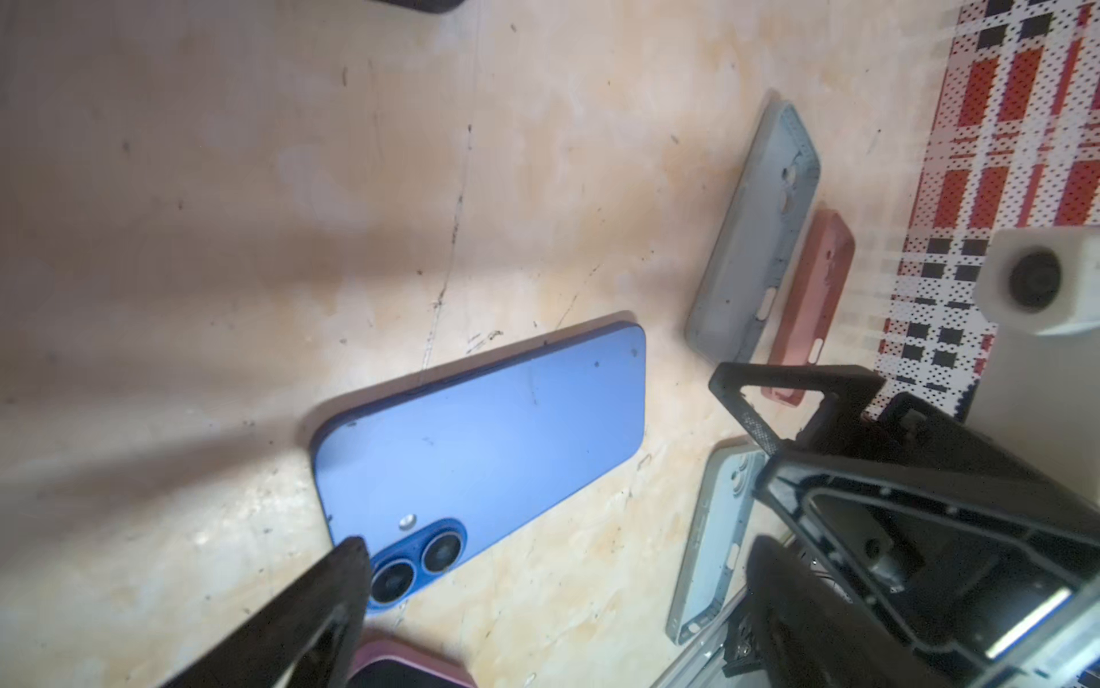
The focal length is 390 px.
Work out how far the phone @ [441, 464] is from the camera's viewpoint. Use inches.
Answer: 5.5 inches
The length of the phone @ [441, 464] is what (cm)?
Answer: 14.4 centimeters
